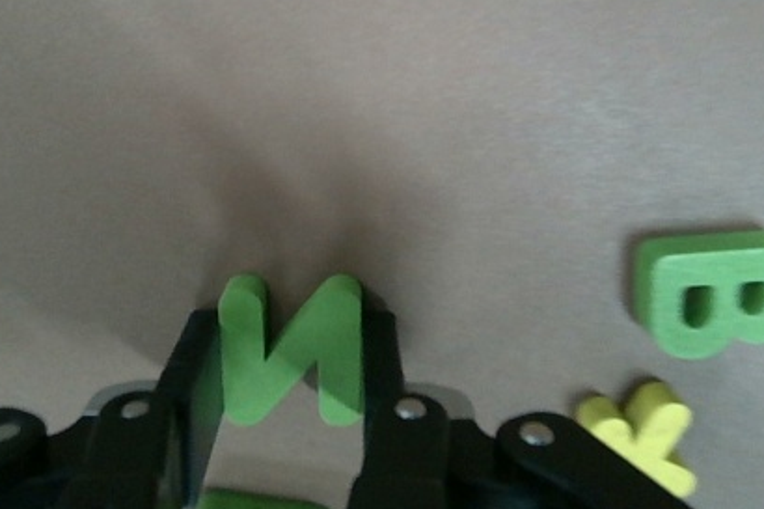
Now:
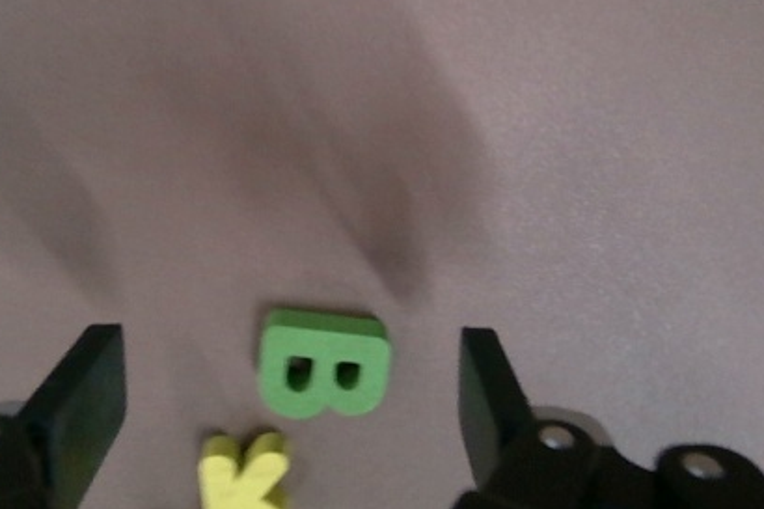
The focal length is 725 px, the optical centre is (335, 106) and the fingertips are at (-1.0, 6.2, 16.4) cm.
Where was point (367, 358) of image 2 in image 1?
out of view
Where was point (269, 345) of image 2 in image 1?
[658, 281]
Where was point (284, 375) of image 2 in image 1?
[680, 311]
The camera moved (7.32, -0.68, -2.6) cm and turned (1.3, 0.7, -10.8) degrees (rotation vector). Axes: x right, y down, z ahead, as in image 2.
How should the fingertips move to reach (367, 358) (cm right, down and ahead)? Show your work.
In image 1: out of view, so can't triangulate
Estimated depth ≈ 17.5 cm
Right of the camera = (x − centre x) × depth / focal length = (367 − 335) × 17.5 / 725 = 0.8 cm
Down from the camera = (y − centre y) × depth / focal length = (358 − 106) × 17.5 / 725 = 6.1 cm
From the fingertips = (right, down, depth) − fingertips = (0.8, 6.1, 17.5) − (-1.0, 6.2, 16.4) = (1.8, -0.1, 1.1) cm
If I closed now, would that point be between the fingertips? maybe
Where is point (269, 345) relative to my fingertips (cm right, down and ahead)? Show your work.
In image 1: (658, 281)
Lens distortion: small
With the camera's turn undone = (658, 281) rotated by (-1.3, -0.7, 10.8) degrees = (610, 354)
Parallax in x = 610 − 269 = 341 px
Pixels from centre = 610 − 335 = 275 px
Depth = (focal length × move right − pixels from centre × move ahead) / parallax = (725 × 7.32 − 275 × (-2.6)) / 341 = (5307 − (-715)) / 341 = 6022 / 341 = 17.7 cm
Right of the camera = (x − centre x) × depth / focal length = (269 − 335) × 17.7 / 725 = -1.6 cm
Down from the camera = (y − centre y) × depth / focal length = (345 − 106) × 17.7 / 725 = 5.8 cm
From the fingertips = (right, down, depth) − fingertips = (-1.6, 5.8, 17.7) − (-1.0, 6.2, 16.4) = (-0.6, -0.4, 1.3) cm
If I closed now, would that point be between the fingertips? maybe
